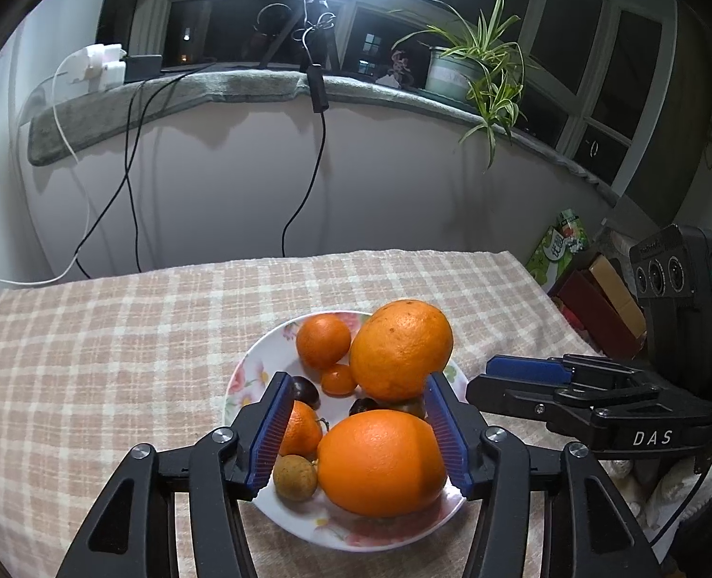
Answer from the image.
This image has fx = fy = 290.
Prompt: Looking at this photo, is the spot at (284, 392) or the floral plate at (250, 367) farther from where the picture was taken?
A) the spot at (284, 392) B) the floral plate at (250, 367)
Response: B

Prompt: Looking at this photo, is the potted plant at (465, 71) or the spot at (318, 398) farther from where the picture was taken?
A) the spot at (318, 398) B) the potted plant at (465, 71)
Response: B

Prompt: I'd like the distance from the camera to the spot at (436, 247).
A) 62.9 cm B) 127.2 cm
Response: A

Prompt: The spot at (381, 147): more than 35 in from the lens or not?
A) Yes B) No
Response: B

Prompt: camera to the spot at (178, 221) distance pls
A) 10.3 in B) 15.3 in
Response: B

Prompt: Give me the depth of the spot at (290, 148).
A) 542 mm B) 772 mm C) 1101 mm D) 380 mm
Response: D

